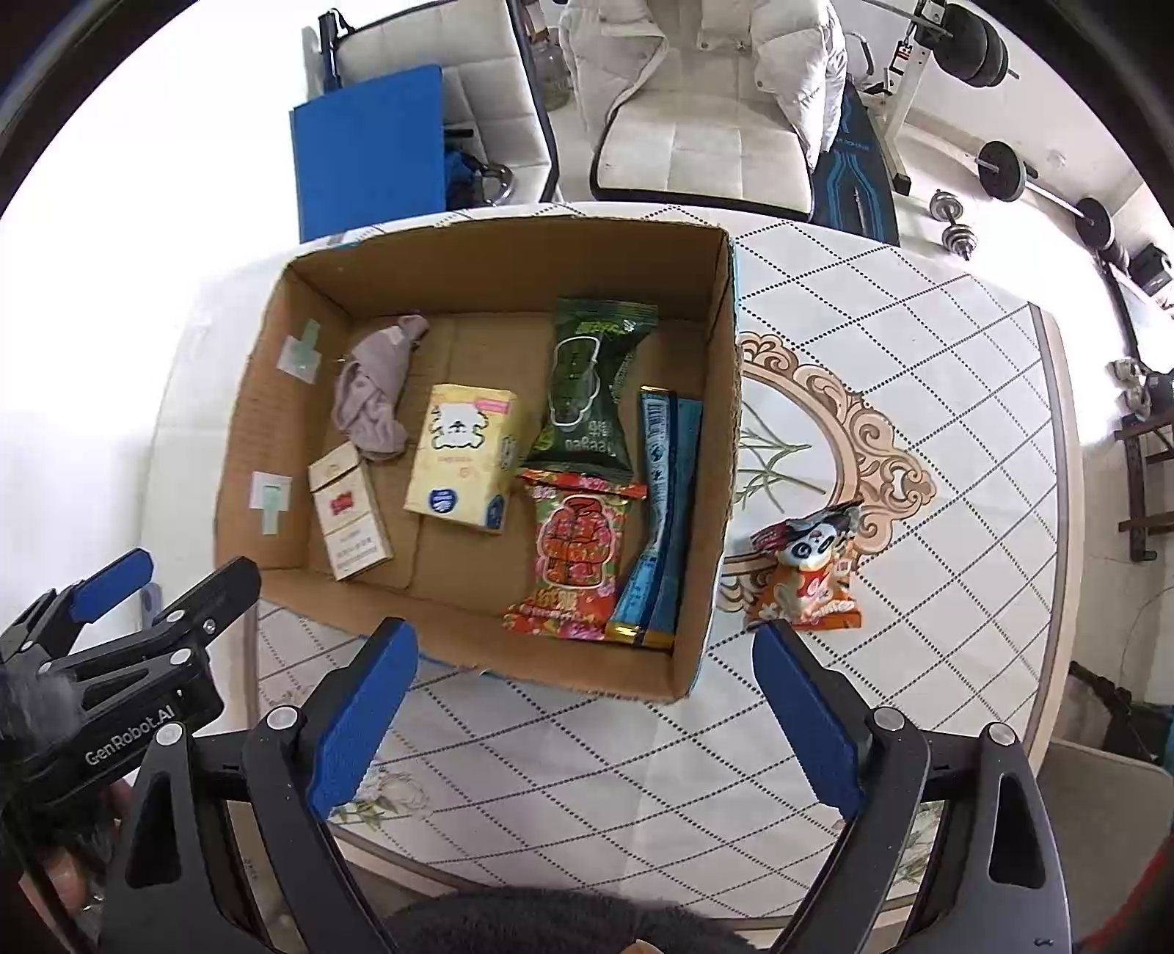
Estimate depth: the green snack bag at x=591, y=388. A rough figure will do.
Roughly 27 cm from the viewpoint.
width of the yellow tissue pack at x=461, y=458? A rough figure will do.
About 7 cm, judging by the image.
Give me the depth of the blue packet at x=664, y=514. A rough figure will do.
Close to 27 cm.
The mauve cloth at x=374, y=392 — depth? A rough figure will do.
Close to 31 cm.
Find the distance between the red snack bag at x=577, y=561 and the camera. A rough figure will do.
28 cm from the camera.
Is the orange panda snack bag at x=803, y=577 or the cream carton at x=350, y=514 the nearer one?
The orange panda snack bag, I think.
